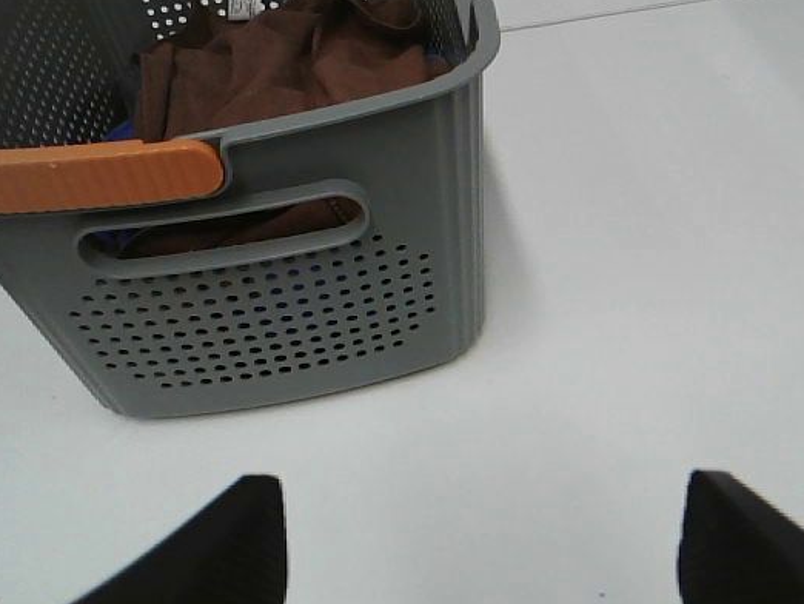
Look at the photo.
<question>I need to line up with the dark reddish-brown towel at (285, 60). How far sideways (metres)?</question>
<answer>0.114 metres to the left</answer>
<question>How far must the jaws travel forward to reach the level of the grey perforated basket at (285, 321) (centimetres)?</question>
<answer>25.3 centimetres</answer>
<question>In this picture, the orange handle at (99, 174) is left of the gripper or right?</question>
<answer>Left</answer>
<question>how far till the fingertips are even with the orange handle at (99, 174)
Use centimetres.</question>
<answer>18.6 centimetres</answer>
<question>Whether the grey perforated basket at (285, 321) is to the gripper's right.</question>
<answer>No</answer>
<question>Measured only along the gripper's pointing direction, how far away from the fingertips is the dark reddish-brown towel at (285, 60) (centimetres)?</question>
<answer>39.7 centimetres</answer>
